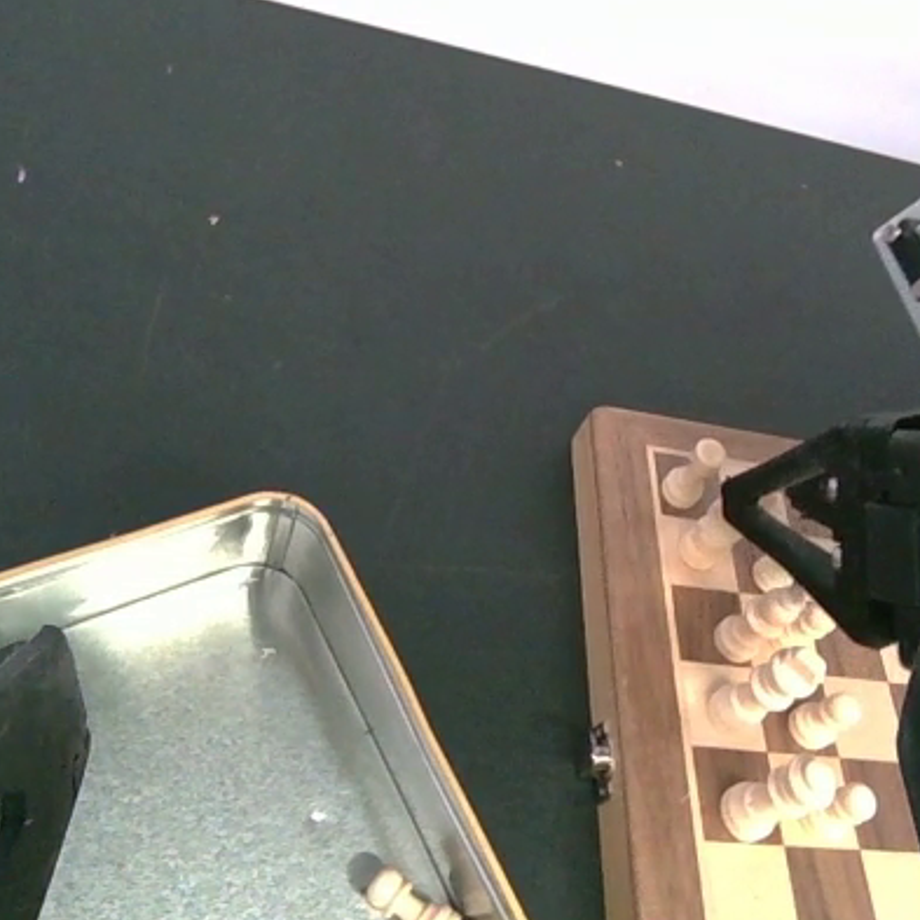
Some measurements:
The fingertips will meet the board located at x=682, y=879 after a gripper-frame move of 5.8 cm to the right, 19.6 cm down and 12.1 cm forward.
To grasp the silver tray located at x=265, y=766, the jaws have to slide left.
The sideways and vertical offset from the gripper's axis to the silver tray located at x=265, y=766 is 7.4 cm to the left and 16.6 cm down.
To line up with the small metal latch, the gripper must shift right.
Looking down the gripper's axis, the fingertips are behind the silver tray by 13.7 cm.
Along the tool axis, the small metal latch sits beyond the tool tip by 15.3 cm.
